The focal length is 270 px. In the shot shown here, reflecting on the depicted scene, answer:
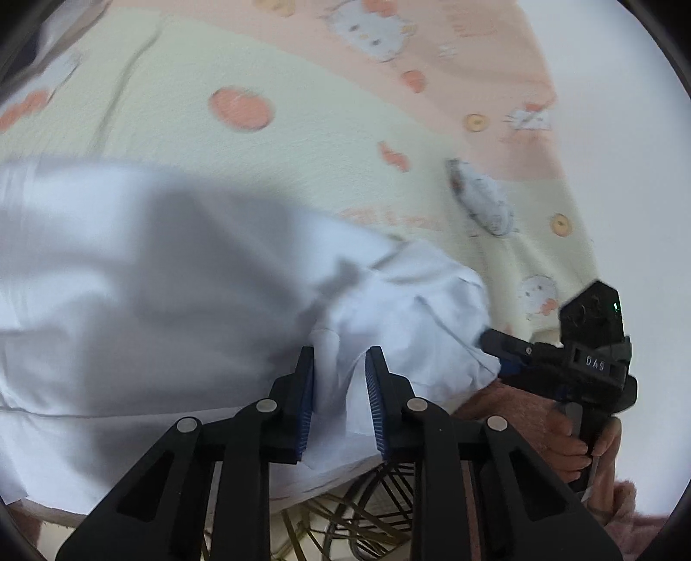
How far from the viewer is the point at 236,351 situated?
0.120 m

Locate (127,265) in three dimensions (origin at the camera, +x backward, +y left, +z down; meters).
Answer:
(-0.092, 0.097, -0.011)

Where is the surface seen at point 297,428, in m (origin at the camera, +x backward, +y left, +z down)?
(-0.076, 0.014, 0.045)

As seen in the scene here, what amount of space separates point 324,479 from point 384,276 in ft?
0.440

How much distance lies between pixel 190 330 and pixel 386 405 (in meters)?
0.090

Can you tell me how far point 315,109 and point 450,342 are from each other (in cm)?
23.7

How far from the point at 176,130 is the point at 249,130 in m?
0.053

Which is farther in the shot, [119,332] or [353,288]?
[353,288]

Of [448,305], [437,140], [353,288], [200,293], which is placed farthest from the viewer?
[437,140]

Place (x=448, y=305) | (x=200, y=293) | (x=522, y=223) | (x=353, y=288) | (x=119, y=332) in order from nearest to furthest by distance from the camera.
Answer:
(x=119, y=332)
(x=200, y=293)
(x=353, y=288)
(x=448, y=305)
(x=522, y=223)

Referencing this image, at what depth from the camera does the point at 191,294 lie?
0.111 m

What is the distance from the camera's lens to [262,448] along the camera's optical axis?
6.6 cm

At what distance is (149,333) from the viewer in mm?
94

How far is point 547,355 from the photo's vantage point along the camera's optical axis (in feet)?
0.624

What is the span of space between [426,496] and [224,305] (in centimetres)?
11.5

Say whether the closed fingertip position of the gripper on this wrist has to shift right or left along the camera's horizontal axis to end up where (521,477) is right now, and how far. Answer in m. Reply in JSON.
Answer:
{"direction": "right", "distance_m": 0.053}

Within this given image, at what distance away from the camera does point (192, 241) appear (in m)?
0.116

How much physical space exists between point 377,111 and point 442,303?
26.2 centimetres

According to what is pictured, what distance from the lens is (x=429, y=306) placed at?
18.3cm

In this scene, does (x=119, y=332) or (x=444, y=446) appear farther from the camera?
(x=119, y=332)

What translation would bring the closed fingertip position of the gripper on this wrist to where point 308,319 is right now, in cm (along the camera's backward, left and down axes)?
(-2.1, 1.9, -1.7)

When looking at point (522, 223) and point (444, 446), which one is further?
point (522, 223)

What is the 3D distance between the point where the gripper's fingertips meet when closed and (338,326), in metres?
0.018

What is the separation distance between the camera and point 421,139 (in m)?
0.355

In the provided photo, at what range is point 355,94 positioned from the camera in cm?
26.8

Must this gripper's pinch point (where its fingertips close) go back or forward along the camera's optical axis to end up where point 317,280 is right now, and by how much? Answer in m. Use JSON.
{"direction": "forward", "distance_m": 0.031}

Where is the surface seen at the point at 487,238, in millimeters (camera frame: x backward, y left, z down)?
(-424, -262, -91)
